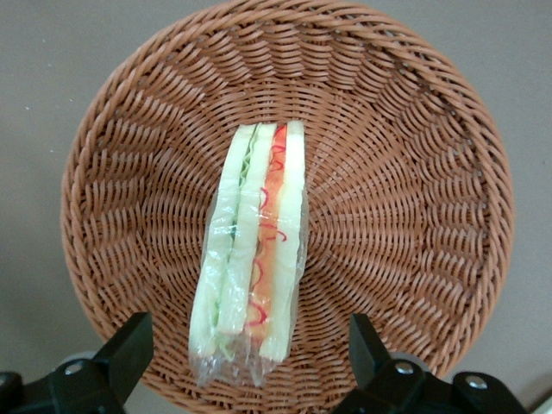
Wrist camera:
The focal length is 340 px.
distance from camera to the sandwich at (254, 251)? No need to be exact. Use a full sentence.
The estimated depth of the sandwich at (254, 251) from the camera is 17 cm.
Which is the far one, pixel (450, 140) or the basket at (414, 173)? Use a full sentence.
Comparing pixel (450, 140) with the basket at (414, 173), the object at greater depth is the basket at (414, 173).
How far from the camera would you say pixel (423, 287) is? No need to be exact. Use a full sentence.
The camera is separated from pixel (423, 287) by 25 cm.
